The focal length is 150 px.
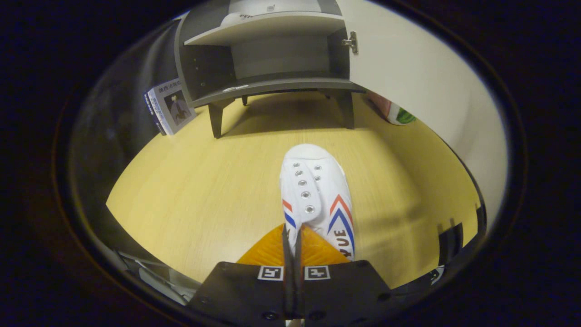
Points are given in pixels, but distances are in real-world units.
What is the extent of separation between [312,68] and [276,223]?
0.560 m

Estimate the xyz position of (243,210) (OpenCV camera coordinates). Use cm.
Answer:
(-7.7, 7.2, 20.7)

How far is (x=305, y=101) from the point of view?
0.446 m

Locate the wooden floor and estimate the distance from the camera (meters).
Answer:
(195, 195), 0.226 meters

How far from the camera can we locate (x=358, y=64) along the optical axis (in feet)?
0.563

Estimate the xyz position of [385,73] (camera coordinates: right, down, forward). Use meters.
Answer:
(0.114, -0.137, 0.120)

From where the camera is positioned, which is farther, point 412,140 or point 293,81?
point 412,140

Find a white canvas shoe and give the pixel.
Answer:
[317, 191]

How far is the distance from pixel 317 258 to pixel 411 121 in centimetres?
48.0

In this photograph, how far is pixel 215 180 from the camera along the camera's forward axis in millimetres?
247

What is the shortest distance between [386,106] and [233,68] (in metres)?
0.527

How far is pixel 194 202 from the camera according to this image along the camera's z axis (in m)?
0.216

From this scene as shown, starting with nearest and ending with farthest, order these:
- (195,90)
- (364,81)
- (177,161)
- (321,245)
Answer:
(321,245)
(364,81)
(195,90)
(177,161)

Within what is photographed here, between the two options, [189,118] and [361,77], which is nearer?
[361,77]

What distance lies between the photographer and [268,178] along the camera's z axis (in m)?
0.245

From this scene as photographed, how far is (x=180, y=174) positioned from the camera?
26.2 centimetres

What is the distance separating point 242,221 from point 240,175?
0.312 feet

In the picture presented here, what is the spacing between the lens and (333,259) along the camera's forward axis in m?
0.083

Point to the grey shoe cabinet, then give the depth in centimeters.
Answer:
(272, 84), 23.0 centimeters

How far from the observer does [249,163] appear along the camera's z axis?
0.885ft
